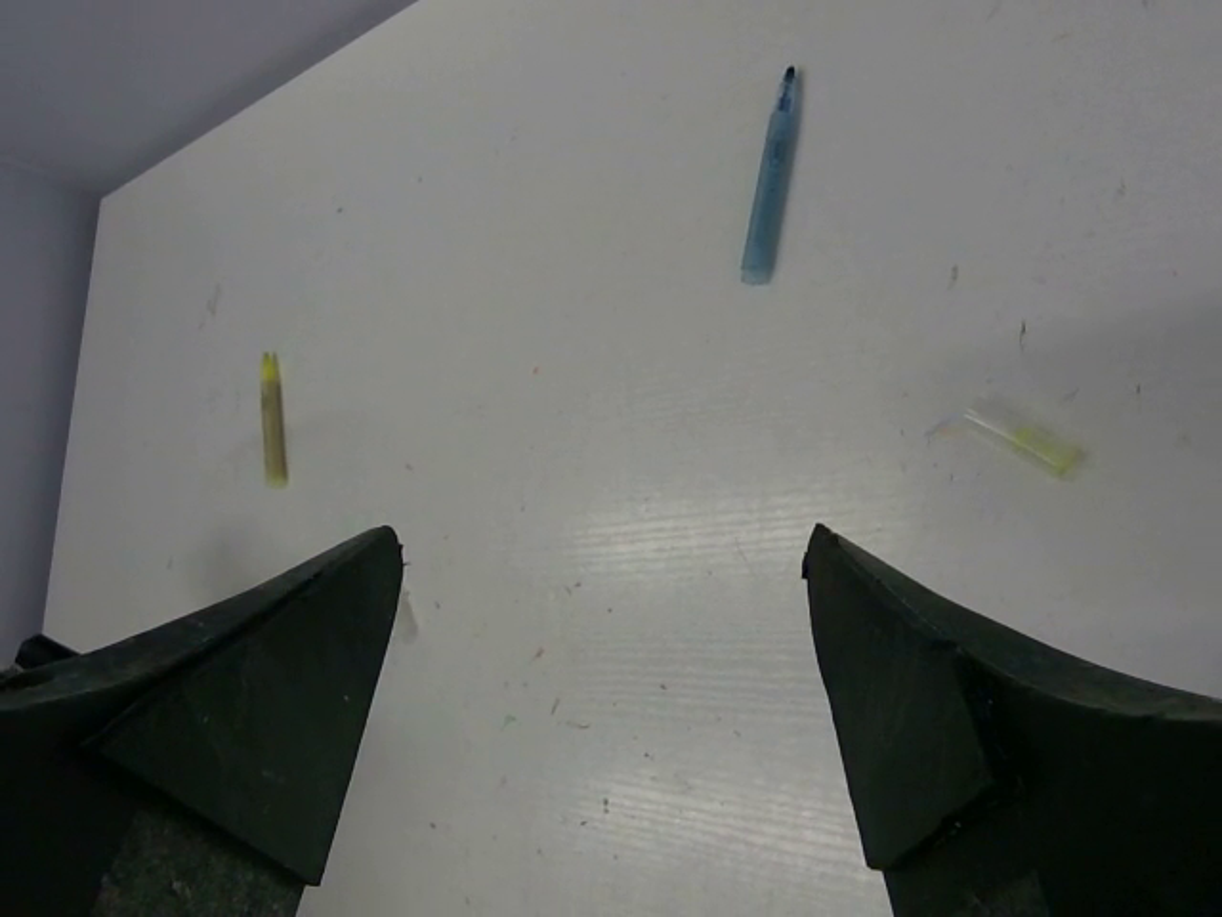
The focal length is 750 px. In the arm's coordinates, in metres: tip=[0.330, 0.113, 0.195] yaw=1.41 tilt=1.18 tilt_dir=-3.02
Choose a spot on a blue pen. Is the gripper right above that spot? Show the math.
Blue pen: pixel (783, 125)
Going straight down, the gripper lands at: (875, 583)
Offset right in the picture: about -0.025 m
Offset up in the picture: about 0.211 m
Picture right, in the arm's axes = (cos(yaw), sin(yaw)) = (cos(1.41), sin(1.41)) = (0.160, 0.987)
Picture up, in the arm's axes = (-sin(yaw), cos(yaw)) = (-0.987, 0.160)
Move = offset right * picture right + offset up * picture up = -0.025 * (0.160, 0.987) + 0.211 * (-0.987, 0.160) = (-0.212, 0.009) m
Goal = tip + move = (0.330, 0.113) + (-0.212, 0.009) = (0.118, 0.122) m
Length of the move = sqrt((-0.212)^2 + 0.009^2) = 0.212 m
Lined up (within 0.02 m)? 0.212 >= 0.02, so no
